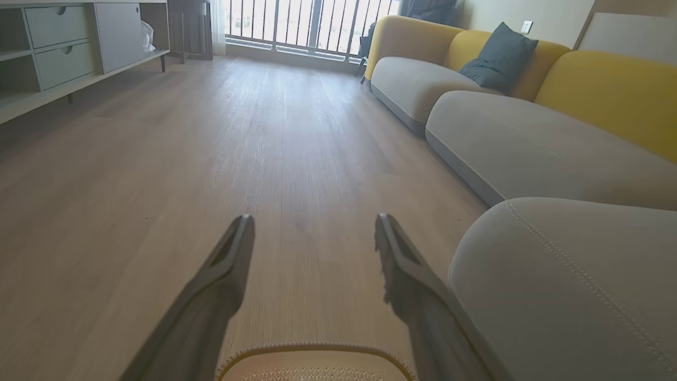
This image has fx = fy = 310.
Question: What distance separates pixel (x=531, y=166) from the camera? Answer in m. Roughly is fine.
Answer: 1.1

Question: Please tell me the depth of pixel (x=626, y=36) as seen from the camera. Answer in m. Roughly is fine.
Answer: 1.5

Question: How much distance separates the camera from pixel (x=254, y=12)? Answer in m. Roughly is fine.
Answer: 3.2

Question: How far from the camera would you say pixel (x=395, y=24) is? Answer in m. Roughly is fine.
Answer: 2.6

